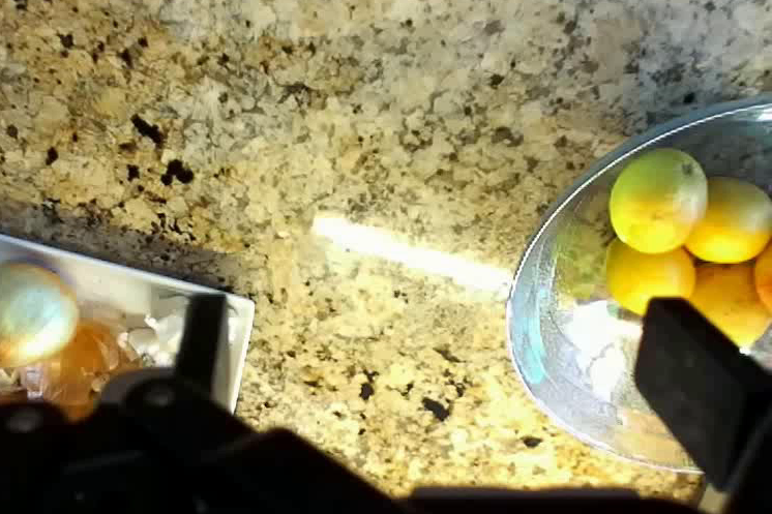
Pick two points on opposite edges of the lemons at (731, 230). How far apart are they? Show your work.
Actual span: about 5.5 cm
Edge pixels: (719, 262), (750, 183)
Apparent span = sqrt((750 - 719)^2 + (262 - 183)^2) = 85 px
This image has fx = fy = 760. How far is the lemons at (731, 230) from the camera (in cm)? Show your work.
Distance from the camera = focal length * actual span / apparent span = 760 * 5.5 / 85 = 49.2 cm
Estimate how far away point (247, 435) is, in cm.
9.9
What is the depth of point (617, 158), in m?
0.434
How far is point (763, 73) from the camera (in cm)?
49.4
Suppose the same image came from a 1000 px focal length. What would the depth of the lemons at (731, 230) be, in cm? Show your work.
Distance from the camera = focal length * actual span / apparent span = 1000 * 5.5 / 85 = 64.7 cm
